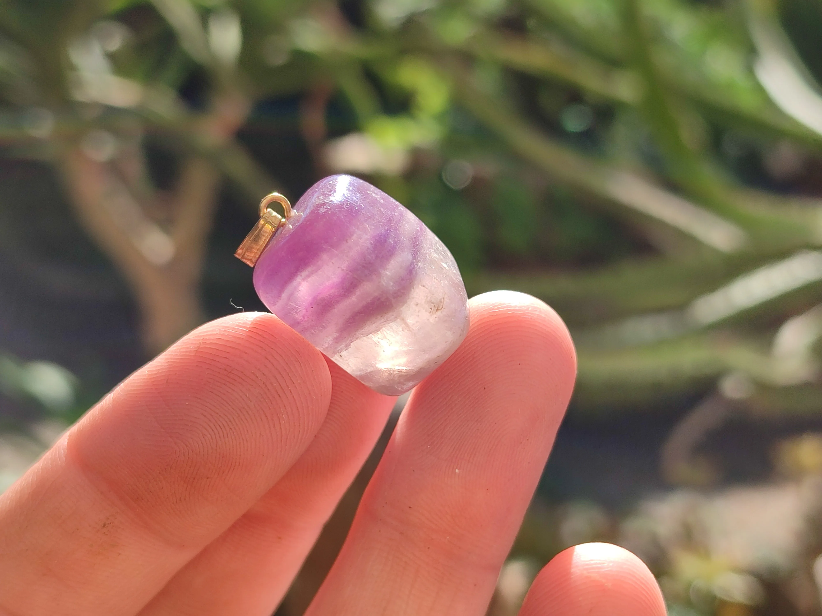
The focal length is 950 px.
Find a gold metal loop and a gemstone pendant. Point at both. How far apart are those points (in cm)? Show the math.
Gold metal loop: pixel (264, 228), depth ~ 9.2 cm
Gemstone pendant: pixel (361, 282), depth ~ 8.9 cm
Gap in the image plane ~ 1.1 cm
Depth gap = 9.2 - 8.9 = 0.3 cm
Straight-line distance = sqrt(gap in the image plane**2 + depth gap**2) = sqrt(1.1**2 + 0.3**2) = 1.1 cm
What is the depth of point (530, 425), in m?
0.093
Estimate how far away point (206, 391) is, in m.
0.087
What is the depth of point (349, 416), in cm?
9.7
